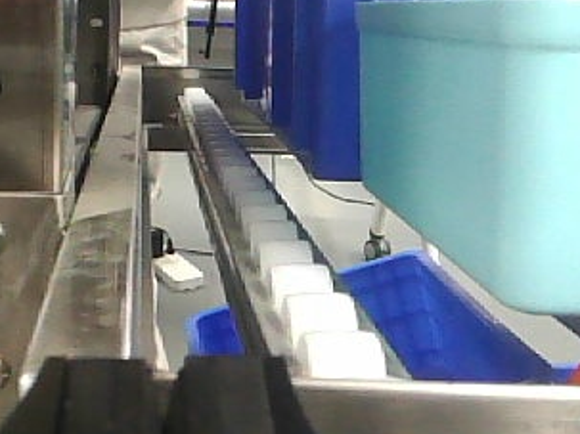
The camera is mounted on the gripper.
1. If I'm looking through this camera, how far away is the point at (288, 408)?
10.0 cm.
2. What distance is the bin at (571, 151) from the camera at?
31.9 cm.
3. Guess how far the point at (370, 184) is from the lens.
56.1 cm.
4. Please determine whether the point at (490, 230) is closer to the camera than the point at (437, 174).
Yes.
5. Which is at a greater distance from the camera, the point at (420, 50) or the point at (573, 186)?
The point at (420, 50).
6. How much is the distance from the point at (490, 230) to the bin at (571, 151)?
4.0 cm.
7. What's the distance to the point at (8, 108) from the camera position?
27.7 cm.
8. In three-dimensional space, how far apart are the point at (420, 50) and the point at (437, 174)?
5.6 cm.
